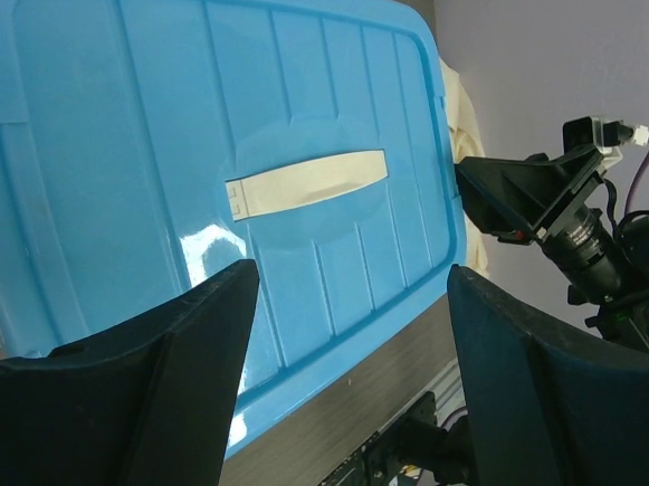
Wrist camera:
Prompt: For alignment with the blue tray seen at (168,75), what lateral step should the arm take? Give it in inches.
Response: left: 3.2

Prompt: What's the remaining forward stroke to the blue tray? Give it in inches. Digits only.
Response: 3.6

